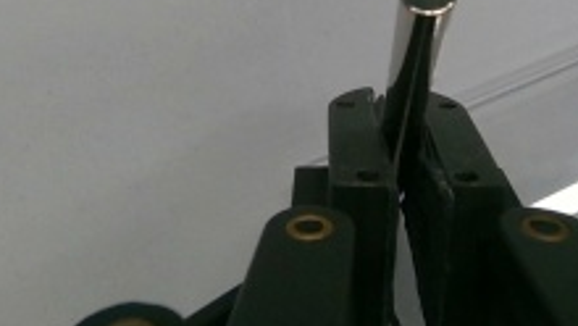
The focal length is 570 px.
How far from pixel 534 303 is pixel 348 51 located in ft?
0.293

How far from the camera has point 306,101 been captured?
0.135m

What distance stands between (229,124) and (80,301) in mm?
48

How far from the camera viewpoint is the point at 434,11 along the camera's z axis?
0.070m

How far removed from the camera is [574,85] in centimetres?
13.1

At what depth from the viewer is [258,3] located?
0.148 m

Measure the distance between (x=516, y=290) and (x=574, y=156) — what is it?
2.70 inches

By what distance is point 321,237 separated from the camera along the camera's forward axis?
0.071 metres

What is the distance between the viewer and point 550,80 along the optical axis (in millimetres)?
132

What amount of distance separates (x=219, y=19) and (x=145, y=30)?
0.019 meters

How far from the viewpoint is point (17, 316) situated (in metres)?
0.120

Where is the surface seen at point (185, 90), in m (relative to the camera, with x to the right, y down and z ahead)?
(-0.025, -0.018, 0.139)

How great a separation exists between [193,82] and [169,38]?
0.016 m

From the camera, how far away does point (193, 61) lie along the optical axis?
142 millimetres

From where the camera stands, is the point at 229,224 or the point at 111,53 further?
the point at 111,53

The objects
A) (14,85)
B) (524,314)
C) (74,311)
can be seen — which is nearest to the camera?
(524,314)

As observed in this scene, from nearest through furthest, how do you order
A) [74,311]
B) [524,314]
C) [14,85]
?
[524,314] → [74,311] → [14,85]

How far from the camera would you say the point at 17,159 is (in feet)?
0.442

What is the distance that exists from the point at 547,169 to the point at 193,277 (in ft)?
0.260

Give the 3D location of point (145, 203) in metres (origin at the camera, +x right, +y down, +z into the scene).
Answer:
(-0.031, 0.008, 0.127)

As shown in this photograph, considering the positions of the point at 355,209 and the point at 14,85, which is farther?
the point at 14,85

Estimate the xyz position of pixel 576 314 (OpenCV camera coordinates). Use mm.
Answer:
(29, 15, 58)
